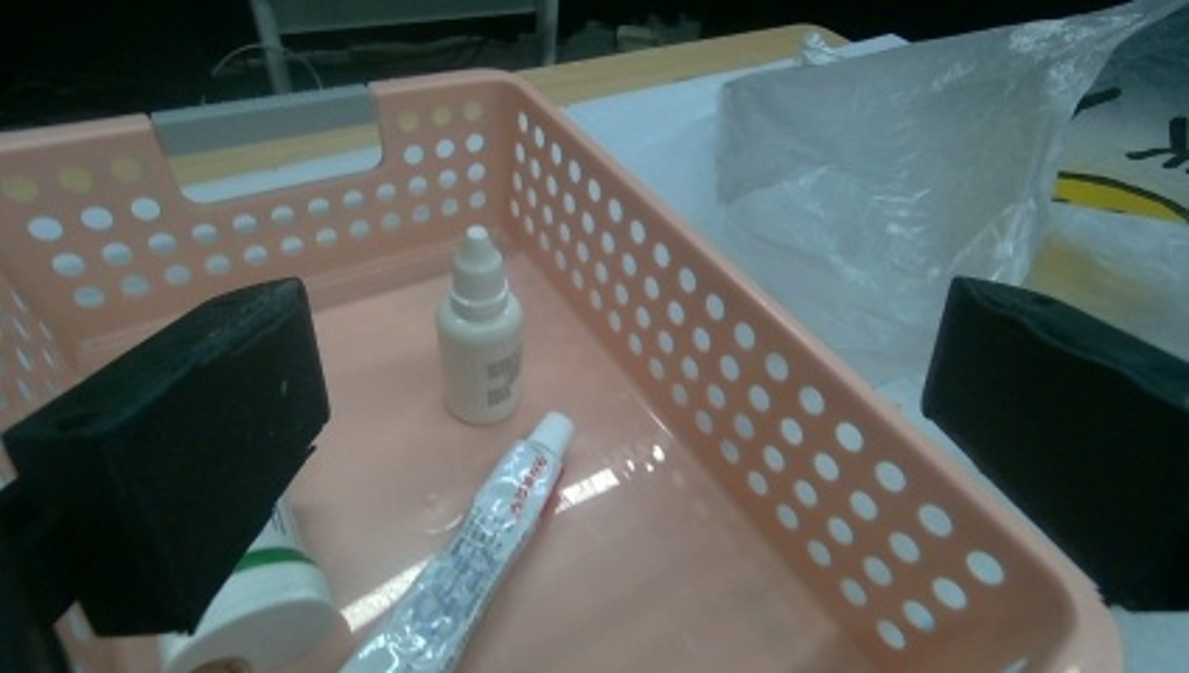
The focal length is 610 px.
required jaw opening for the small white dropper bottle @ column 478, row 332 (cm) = 2.9
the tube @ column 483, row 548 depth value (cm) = 19.4
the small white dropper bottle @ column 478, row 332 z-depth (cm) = 20.8
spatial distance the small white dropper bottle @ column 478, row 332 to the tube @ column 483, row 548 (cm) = 7.1
